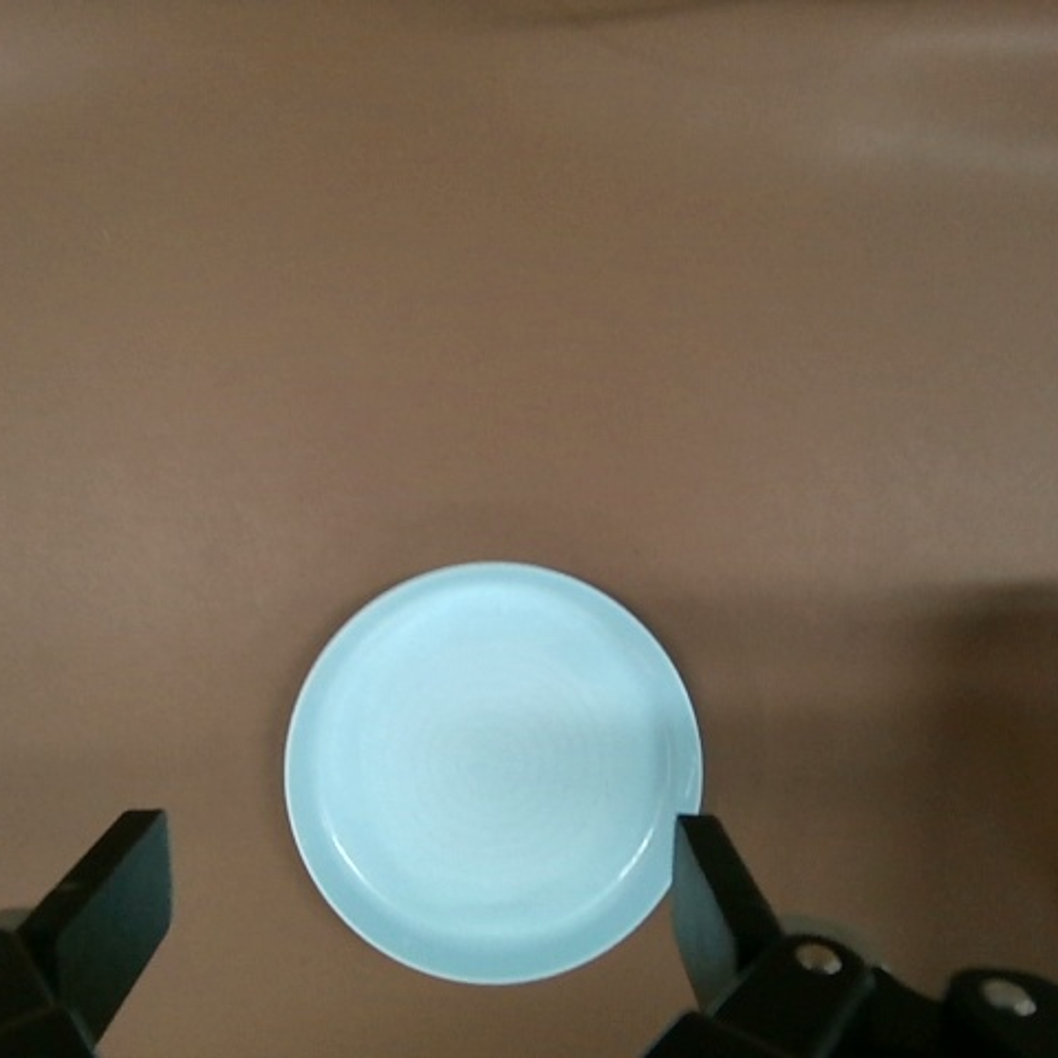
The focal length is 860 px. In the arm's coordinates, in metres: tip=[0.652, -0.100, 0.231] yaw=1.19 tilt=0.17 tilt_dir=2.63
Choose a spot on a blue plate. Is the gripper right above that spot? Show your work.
Blue plate: at (492, 761)
Going straight down, the gripper lands at: (444, 713)
Gap right in the picture ≈ 0.022 m
Gap up in the picture ≈ -0.022 m
Picture right, in the arm's axes = (cos(yaw), sin(yaw)) = (cos(1.19), sin(1.19)) = (0.372, 0.928)
Picture up, in the arm's axes = (-sin(yaw), cos(yaw)) = (-0.928, 0.372)
Move = gap right × picture right + gap up × picture up = 0.022 × (0.372, 0.928) + (-0.022) × (-0.928, 0.372) = (0.029, 0.012) m
Goal = tip + move = (0.652, -0.100) + (0.029, 0.012) = (0.681, -0.088) m
Distance to move = √(0.029² + 0.012²) = 0.031 m
Lined up (within 0.02 m)? 0.031 ≥ 0.02, so no
